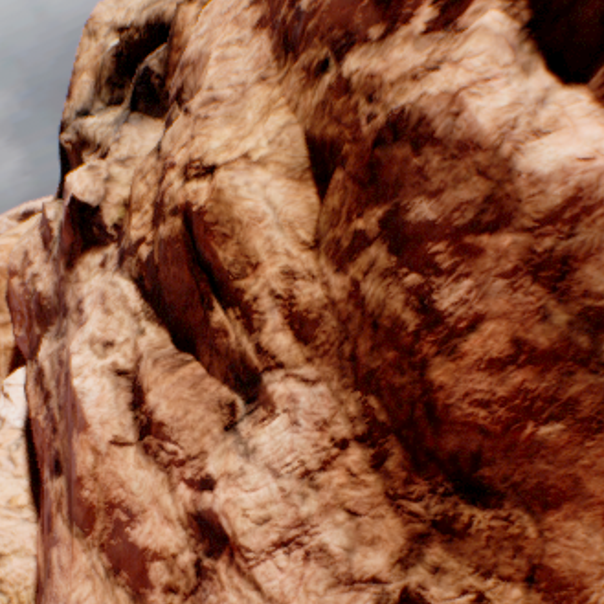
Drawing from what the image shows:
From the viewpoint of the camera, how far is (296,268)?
3112 millimetres

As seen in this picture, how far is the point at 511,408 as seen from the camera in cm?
217

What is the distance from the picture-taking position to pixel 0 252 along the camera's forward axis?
824 centimetres

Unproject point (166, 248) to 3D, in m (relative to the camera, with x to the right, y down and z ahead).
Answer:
(-0.88, -0.31, 3.78)

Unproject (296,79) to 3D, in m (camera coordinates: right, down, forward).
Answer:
(-0.06, -1.20, 3.65)

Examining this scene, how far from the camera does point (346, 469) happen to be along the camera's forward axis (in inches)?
98.6

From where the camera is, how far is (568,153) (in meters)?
2.15

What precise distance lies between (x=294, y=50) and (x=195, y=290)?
1517 mm

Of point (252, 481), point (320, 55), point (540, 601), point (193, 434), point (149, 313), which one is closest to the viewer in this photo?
point (540, 601)

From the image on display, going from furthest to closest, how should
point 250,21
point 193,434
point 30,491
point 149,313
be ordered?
1. point 30,491
2. point 250,21
3. point 149,313
4. point 193,434

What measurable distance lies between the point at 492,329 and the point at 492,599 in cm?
105

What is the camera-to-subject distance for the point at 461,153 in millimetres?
2411

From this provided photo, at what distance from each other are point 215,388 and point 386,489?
125 centimetres

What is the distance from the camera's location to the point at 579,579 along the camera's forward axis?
7.04 feet

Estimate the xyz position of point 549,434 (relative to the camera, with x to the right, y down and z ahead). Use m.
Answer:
(0.86, 0.48, 2.13)

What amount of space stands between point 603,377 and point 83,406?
114 inches

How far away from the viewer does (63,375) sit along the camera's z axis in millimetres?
4539

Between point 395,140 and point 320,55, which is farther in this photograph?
point 320,55

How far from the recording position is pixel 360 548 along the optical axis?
2.40 metres

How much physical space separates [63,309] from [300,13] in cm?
313

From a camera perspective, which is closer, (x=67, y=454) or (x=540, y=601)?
(x=540, y=601)

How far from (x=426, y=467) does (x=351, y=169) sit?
143 centimetres

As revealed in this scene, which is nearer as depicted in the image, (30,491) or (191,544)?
(191,544)
